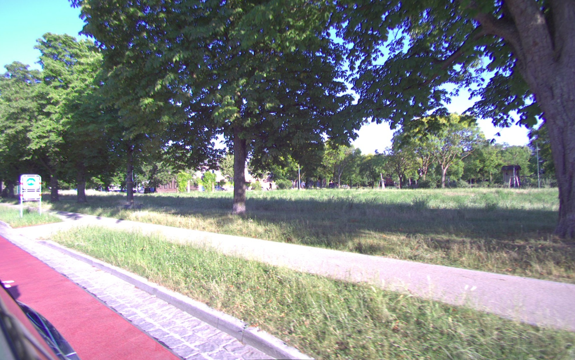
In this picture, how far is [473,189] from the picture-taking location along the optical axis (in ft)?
94.3

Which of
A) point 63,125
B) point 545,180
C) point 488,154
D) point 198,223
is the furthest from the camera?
point 488,154

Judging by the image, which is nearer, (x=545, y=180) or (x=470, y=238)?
(x=470, y=238)

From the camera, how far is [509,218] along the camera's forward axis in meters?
8.91

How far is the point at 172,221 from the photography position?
11793 millimetres

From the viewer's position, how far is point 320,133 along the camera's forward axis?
1180 cm

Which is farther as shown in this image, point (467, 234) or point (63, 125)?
point (63, 125)

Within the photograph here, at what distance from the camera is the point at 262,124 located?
12.6 m

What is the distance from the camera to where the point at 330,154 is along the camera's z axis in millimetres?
15029

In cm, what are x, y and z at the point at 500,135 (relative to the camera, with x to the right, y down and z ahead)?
(836, -163, 1149)

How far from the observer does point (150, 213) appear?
15.8 meters

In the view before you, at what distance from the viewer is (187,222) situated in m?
11.8

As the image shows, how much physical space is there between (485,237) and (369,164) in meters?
45.1

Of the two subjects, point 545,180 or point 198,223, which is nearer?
point 198,223

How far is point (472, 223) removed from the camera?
842cm

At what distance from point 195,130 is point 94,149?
1529 cm

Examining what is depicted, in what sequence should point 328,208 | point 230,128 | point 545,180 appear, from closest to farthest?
1. point 230,128
2. point 328,208
3. point 545,180

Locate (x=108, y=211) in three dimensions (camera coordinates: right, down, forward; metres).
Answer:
(-10.58, 1.94, 18.07)

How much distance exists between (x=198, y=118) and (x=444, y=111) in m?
9.98

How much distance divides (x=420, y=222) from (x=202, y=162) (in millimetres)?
10481

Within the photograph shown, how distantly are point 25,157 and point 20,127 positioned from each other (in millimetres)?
12245

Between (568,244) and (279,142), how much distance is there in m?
9.86

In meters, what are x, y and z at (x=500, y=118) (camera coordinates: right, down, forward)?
(8.42, -2.26, 11.54)
